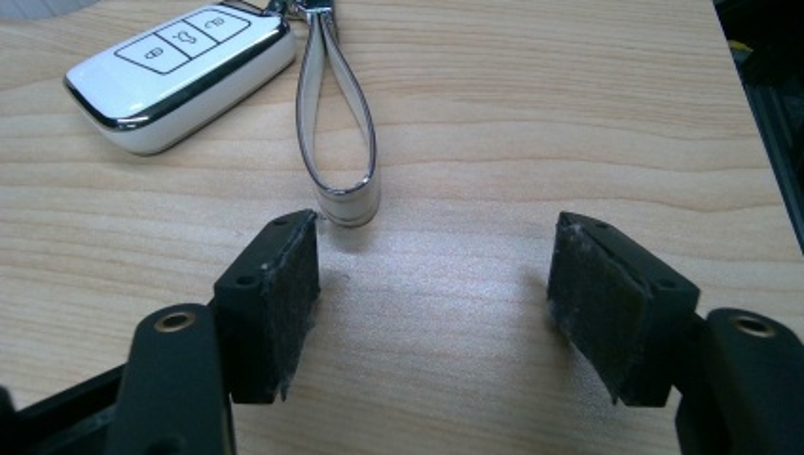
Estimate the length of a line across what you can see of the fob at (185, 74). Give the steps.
True size ≈ 6.6 cm
Edges: (93, 121), (286, 24)
Size in the image = √((286 - 93)² + (121 - 24)²) = 216 px
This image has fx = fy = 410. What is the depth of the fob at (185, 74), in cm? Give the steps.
Depth = focal length × true size / size in the image = 410 × 6.6 / 216 = 12.5 cm
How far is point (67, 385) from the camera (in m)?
0.096
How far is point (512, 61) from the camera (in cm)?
15.1
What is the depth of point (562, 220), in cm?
8.9
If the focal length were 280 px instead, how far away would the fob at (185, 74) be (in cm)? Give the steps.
Depth = focal length × true size / size in the image = 280 × 6.6 / 216 = 8.6 cm
